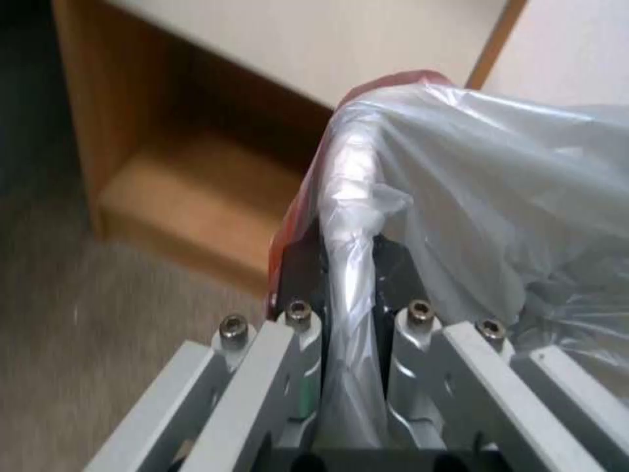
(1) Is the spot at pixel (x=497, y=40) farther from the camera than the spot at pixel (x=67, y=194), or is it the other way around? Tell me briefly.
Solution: The spot at pixel (x=67, y=194), it's more distant.
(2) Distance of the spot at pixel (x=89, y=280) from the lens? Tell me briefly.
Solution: It's about 0.436 m away.
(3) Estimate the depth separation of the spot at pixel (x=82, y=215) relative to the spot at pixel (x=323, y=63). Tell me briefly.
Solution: Roughly 0.201 m farther from the camera.
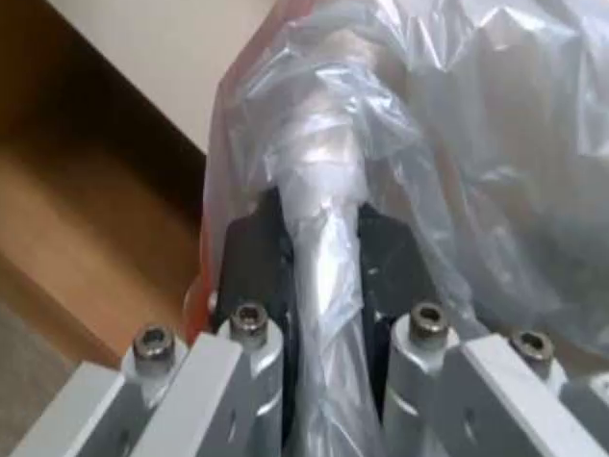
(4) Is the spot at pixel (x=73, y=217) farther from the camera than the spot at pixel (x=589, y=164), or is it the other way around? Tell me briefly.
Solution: The spot at pixel (x=73, y=217), it's more distant.
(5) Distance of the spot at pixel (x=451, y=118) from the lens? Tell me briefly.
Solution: It's about 0.154 m away.
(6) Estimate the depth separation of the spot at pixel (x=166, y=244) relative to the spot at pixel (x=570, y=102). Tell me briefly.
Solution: Roughly 0.430 m farther from the camera.
